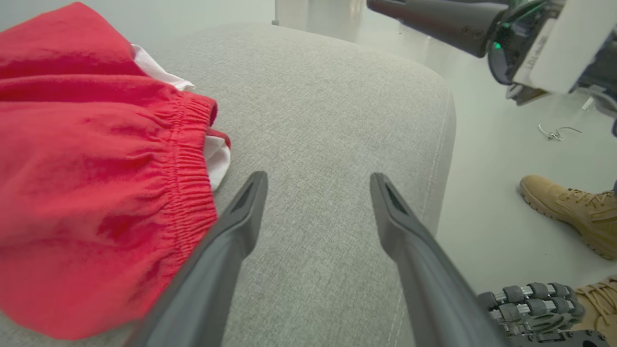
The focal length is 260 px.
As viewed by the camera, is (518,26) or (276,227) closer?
(518,26)

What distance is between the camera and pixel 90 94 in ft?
0.435

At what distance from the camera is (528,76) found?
0.386 feet

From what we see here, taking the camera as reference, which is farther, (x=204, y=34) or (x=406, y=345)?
(x=204, y=34)

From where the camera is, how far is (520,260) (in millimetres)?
561

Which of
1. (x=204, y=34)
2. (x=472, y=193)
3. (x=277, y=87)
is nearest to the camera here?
(x=277, y=87)

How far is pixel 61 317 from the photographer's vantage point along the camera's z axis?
0.333ft

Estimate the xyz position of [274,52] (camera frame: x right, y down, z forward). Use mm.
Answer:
(-54, -192, 398)

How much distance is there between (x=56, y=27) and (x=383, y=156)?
0.263 m

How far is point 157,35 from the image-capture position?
2.233 feet

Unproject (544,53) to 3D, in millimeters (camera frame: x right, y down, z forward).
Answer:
(106, -54, 108)

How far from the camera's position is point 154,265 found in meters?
0.116

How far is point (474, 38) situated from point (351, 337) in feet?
0.582

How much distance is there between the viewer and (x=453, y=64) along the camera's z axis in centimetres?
148.3

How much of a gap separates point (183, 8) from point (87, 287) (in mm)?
847

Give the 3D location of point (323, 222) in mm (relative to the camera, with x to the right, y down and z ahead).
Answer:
(11, 35, 186)

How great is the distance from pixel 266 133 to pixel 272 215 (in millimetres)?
91

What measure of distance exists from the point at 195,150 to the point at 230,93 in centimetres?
17.3

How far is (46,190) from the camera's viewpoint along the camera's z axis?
0.316ft

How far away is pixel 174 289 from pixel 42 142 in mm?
92

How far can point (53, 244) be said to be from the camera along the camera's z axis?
0.341 feet

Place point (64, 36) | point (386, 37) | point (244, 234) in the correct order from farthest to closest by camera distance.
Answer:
point (386, 37), point (64, 36), point (244, 234)
